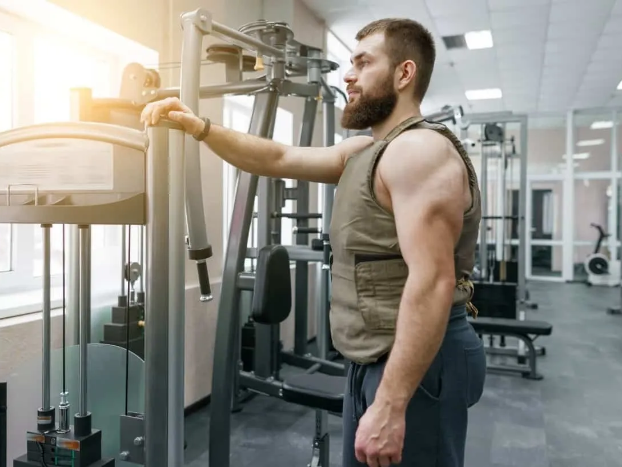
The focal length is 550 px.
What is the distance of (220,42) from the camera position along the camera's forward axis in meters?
3.23

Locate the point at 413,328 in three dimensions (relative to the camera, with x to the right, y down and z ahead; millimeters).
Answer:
(193, 179, 1048)

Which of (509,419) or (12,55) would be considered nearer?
(12,55)

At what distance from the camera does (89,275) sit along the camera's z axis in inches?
50.5

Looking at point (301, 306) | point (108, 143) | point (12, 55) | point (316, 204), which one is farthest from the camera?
point (316, 204)

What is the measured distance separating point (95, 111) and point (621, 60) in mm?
6177

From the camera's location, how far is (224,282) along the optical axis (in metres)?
2.41

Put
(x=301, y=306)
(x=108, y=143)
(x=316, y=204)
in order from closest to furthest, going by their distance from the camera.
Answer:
(x=108, y=143), (x=301, y=306), (x=316, y=204)

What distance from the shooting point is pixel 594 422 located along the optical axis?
3118 mm

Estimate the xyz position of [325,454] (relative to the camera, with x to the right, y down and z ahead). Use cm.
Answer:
(6, 89, 223)

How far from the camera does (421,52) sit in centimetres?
123

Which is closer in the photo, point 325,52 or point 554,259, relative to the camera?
point 325,52

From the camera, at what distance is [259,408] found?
10.7ft

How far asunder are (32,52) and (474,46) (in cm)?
442

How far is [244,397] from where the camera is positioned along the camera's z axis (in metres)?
3.35

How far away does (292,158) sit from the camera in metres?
1.50

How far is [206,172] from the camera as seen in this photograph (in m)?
3.16

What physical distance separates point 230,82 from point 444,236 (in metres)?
1.60

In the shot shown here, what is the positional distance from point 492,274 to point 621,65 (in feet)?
10.7

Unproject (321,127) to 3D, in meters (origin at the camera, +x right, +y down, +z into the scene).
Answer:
(0.09, -0.94, 4.88)

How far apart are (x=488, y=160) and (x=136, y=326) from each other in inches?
353

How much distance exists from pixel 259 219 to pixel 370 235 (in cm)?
199

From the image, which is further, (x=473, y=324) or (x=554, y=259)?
(x=554, y=259)
